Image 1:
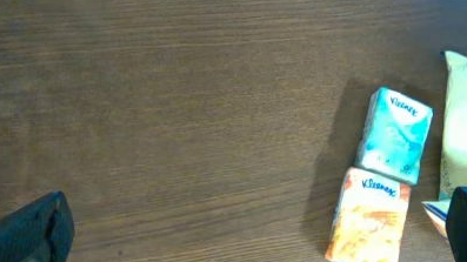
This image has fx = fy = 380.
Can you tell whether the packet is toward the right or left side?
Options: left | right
right
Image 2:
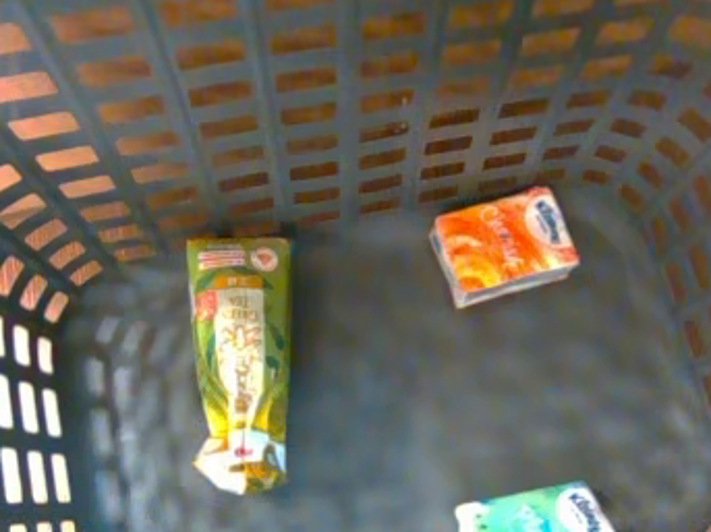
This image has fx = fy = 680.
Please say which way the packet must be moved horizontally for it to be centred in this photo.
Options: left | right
right
